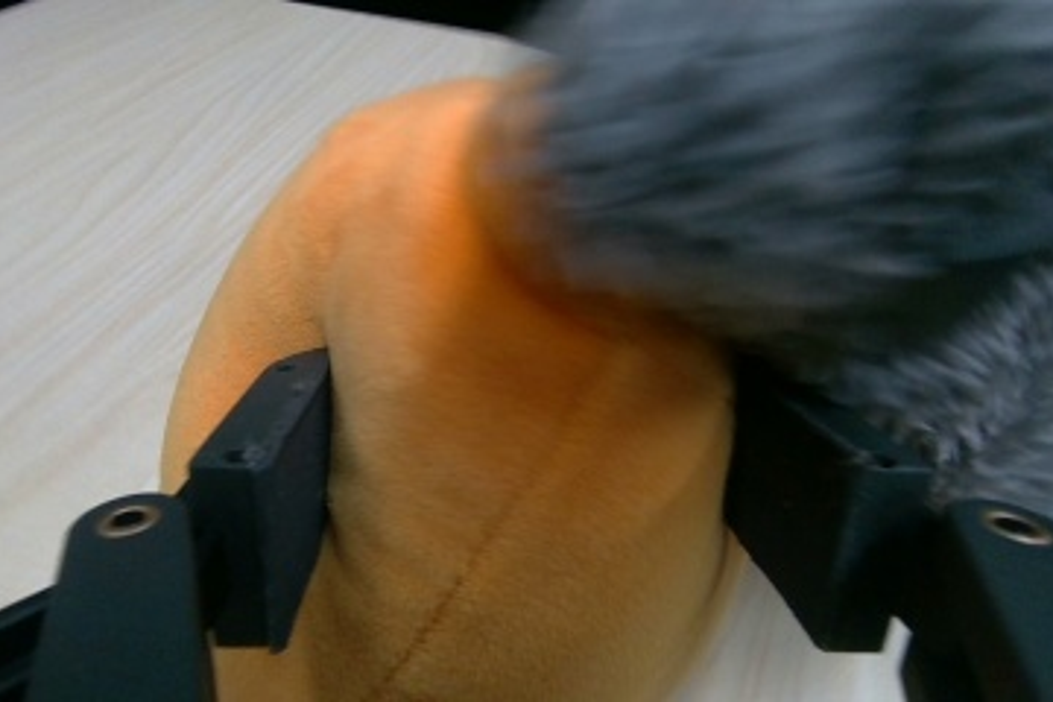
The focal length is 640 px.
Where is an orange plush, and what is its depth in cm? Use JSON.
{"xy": [530, 557], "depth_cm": 7.8}
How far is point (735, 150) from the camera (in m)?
0.06
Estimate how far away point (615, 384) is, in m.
0.08
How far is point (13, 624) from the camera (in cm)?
5.9
